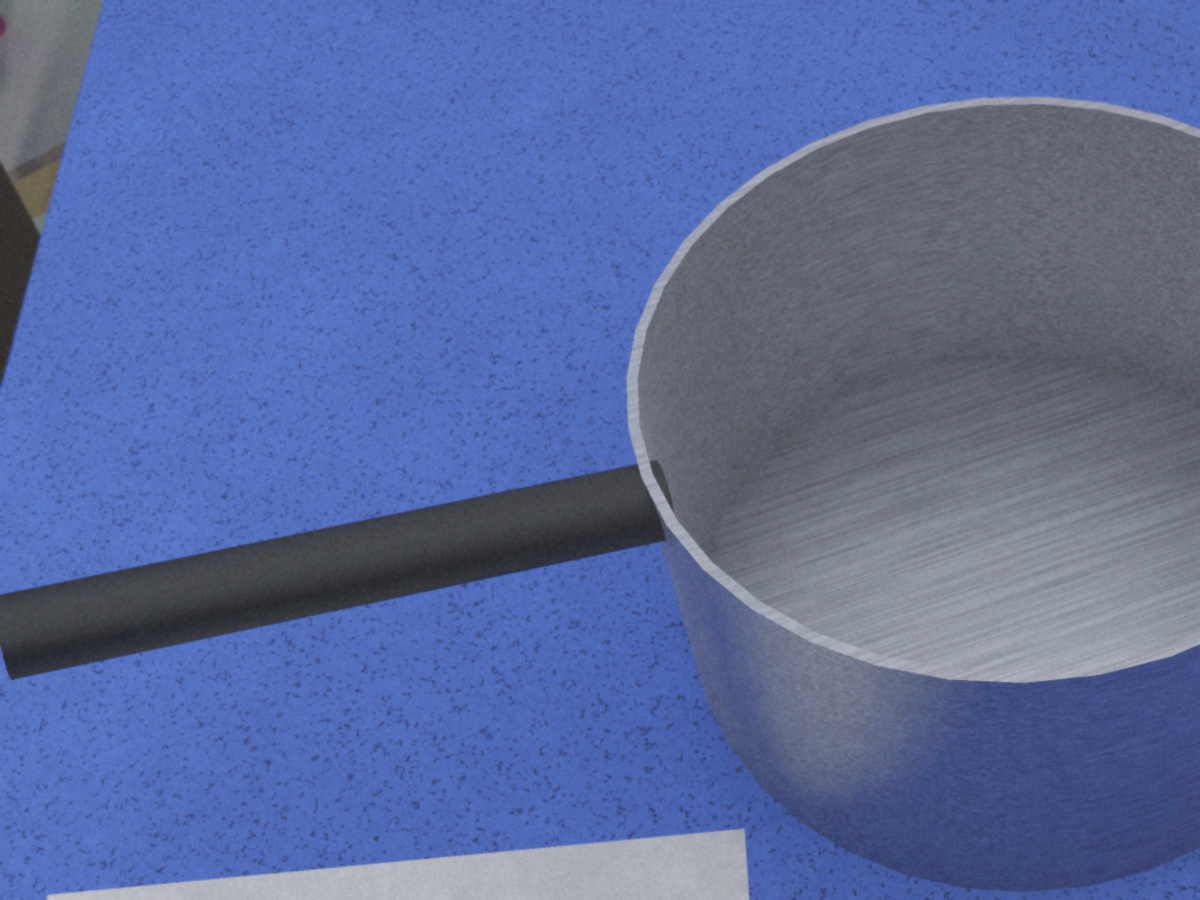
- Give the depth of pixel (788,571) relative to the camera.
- About 64.6 cm.
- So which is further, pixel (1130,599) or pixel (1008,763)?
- Pixel (1130,599).
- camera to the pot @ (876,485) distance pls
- About 66.1 cm.
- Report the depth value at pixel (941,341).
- About 67.9 cm.
